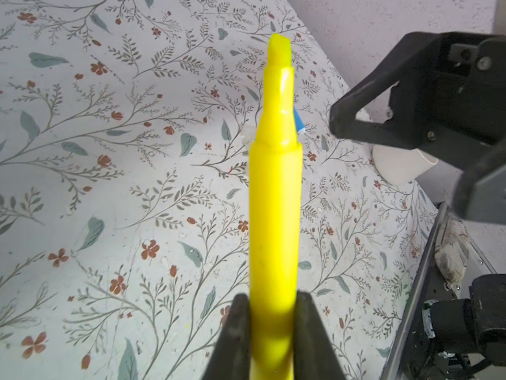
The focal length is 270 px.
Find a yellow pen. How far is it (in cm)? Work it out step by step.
Position in the image: (277, 150)
Edge pixels: (249, 216), (299, 216)
Span in the image = 299 - 249 = 50 px
Actual span: about 1.3 cm
Distance = focal length * actual span / span in the image = 270 * 1.3 / 50 = 7.0 cm
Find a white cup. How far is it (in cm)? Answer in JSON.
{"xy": [393, 170], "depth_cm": 51.2}
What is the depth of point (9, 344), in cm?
17.9
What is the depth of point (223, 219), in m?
0.302
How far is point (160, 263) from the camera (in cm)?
24.9
